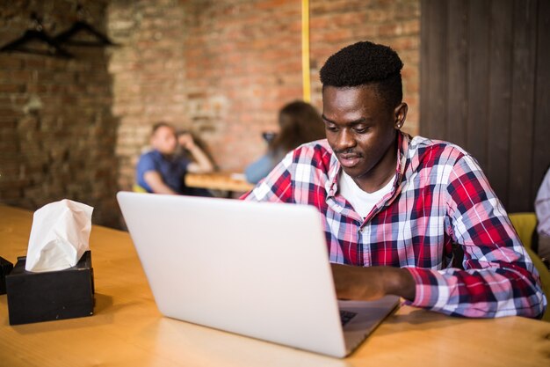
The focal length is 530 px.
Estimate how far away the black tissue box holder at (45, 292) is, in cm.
109.6
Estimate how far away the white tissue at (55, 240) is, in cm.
113.1
